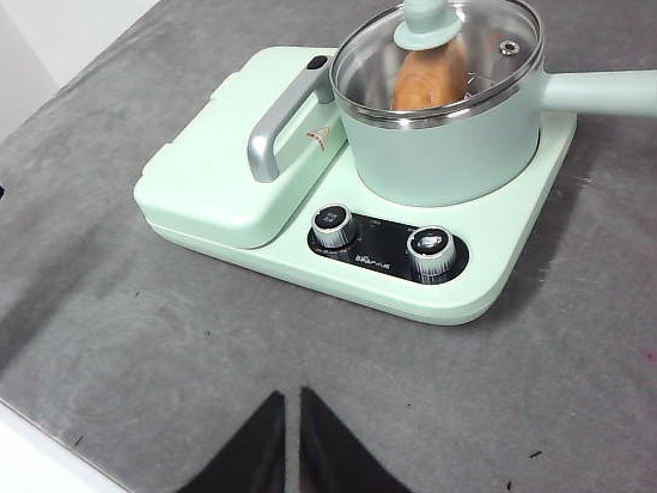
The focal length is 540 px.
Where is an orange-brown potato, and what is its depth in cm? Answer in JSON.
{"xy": [432, 77], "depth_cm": 40.6}
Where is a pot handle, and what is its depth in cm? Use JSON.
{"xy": [632, 92], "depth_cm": 36.0}
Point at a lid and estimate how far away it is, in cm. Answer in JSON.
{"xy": [502, 29], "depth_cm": 41.2}
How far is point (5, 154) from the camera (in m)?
0.852
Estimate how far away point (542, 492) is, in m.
0.336
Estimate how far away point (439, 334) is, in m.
0.425
